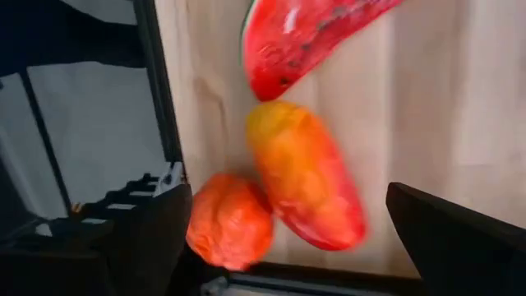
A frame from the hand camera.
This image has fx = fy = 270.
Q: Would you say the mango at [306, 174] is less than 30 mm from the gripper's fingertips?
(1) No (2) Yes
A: (1) No
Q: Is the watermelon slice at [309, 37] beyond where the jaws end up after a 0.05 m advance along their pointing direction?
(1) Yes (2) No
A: (1) Yes
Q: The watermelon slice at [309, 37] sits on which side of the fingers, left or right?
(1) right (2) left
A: (1) right
